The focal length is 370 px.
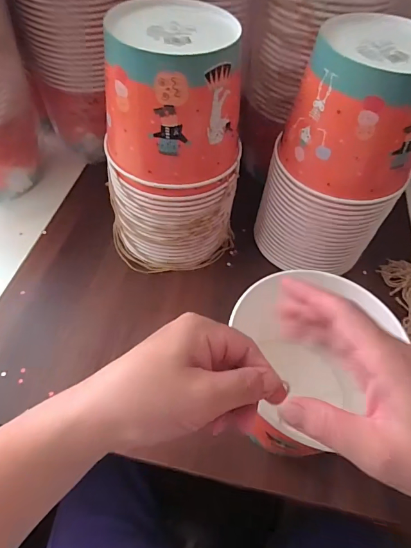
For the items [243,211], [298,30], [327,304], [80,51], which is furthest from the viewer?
[243,211]

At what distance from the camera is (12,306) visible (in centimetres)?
47.8

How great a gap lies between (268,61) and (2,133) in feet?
1.226

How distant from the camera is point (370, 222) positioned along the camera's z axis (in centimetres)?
45.8

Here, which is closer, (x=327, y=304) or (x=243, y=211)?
(x=327, y=304)

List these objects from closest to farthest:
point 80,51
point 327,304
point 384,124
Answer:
point 327,304, point 384,124, point 80,51

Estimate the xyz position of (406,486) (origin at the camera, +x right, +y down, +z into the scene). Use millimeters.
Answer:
(98, 104, 181)

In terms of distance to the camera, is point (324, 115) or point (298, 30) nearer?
point (324, 115)

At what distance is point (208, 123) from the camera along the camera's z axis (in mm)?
368

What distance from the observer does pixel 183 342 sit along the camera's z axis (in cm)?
21.7

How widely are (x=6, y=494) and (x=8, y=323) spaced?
0.292 m

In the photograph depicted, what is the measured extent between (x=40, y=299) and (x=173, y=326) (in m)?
0.329

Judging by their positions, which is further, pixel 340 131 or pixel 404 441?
pixel 340 131

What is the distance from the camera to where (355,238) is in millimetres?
472

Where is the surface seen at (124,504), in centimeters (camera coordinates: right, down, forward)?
(-12.9, 37.0, 59.9)

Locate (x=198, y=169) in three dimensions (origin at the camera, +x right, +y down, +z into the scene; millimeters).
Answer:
(-7, -116, 404)

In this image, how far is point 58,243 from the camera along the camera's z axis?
1.777 ft

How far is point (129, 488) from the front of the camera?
611mm

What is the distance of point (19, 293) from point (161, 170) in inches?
10.19

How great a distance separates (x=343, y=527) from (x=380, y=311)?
0.453 meters

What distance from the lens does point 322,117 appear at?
0.364 metres

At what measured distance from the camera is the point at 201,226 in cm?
46.7

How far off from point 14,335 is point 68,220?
0.196 metres
